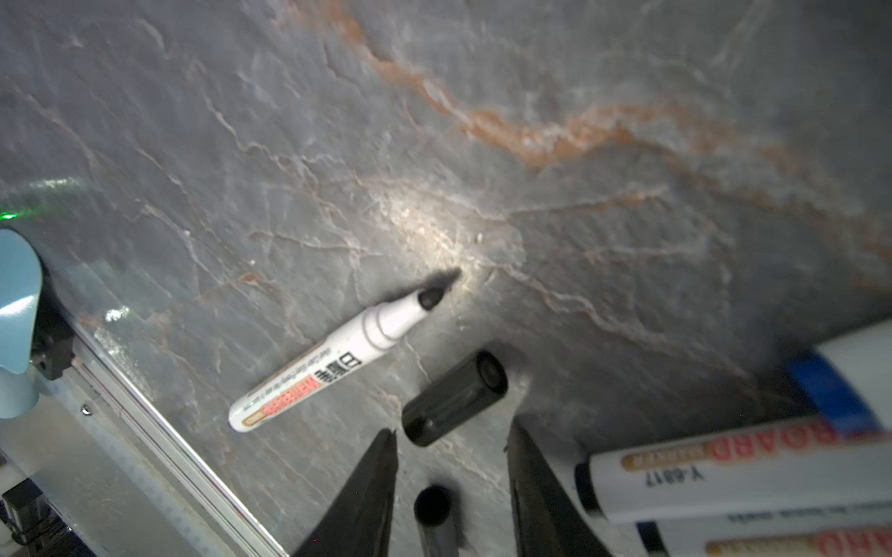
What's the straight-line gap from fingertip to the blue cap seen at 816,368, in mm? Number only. 84
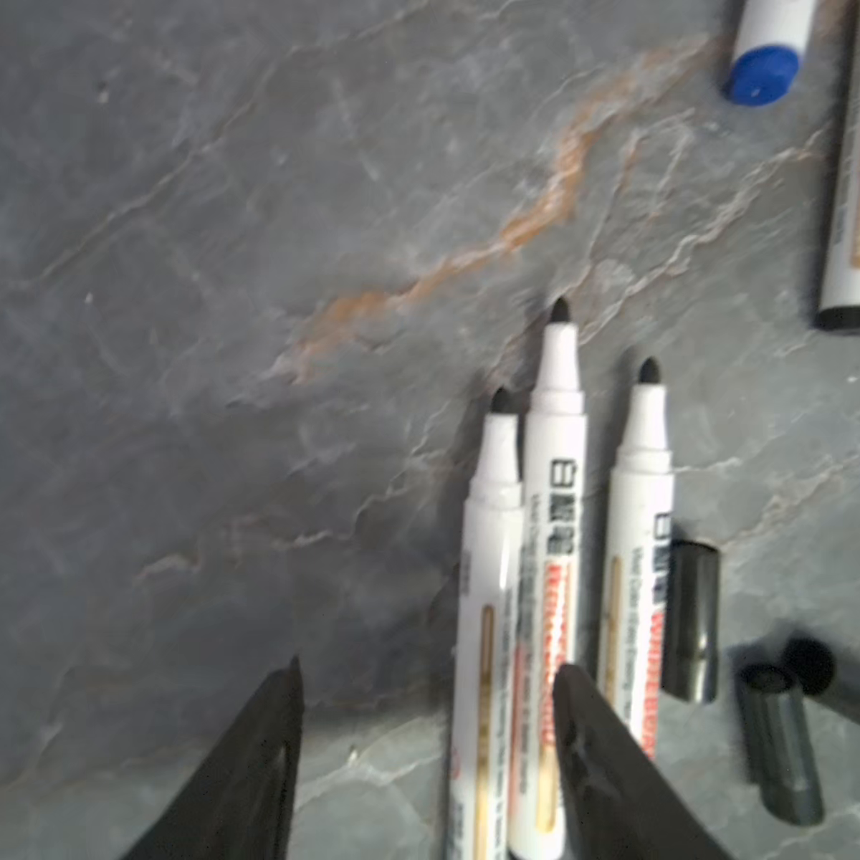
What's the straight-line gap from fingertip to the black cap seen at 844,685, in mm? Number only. 113
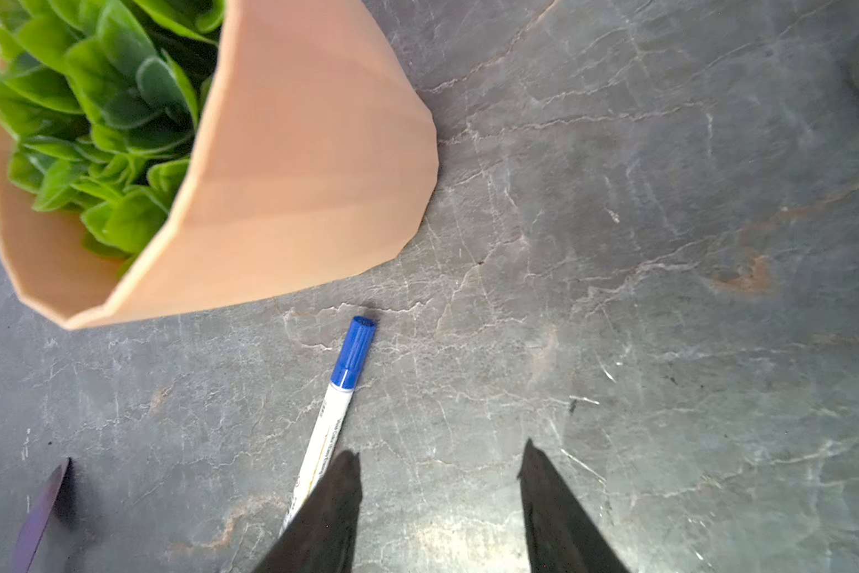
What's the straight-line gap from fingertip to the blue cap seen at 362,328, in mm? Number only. 106
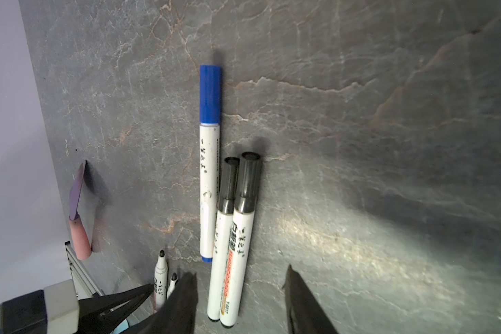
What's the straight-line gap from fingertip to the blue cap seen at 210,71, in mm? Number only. 110
